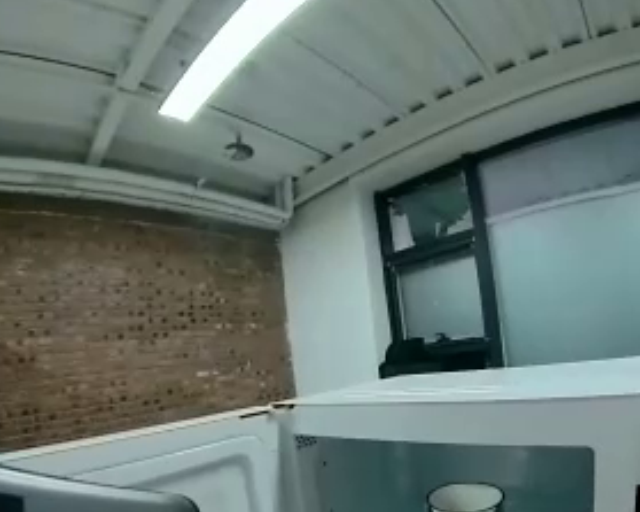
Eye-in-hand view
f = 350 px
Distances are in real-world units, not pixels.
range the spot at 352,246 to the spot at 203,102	1.62 m
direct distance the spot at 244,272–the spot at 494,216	2.25 m
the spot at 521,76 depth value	2.15 m
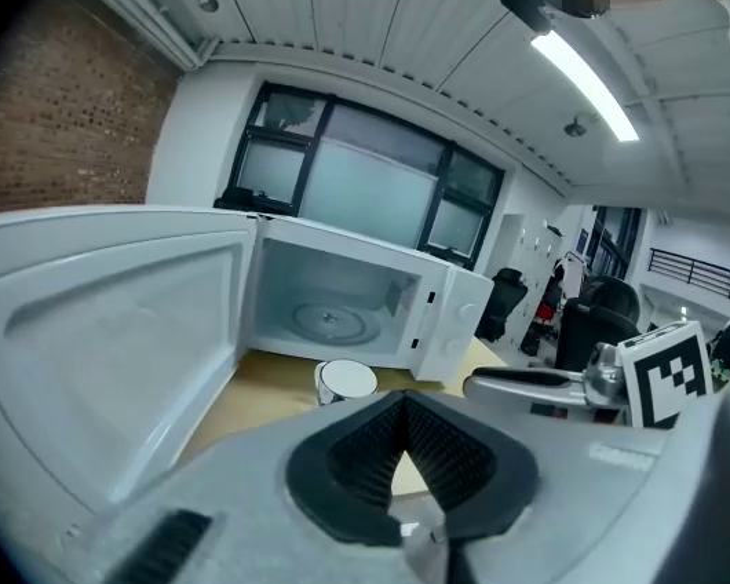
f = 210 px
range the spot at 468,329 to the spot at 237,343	0.42 m
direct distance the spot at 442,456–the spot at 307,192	2.72 m
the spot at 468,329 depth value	0.37 m
